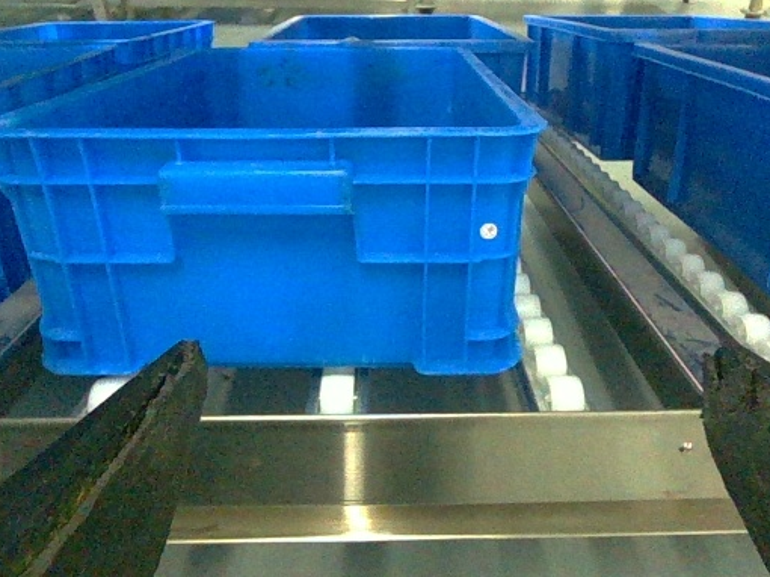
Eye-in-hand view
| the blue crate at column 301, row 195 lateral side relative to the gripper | left |
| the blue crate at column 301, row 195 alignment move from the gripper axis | left: 2 inches, down: 3 inches |
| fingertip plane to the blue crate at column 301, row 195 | 8 inches |
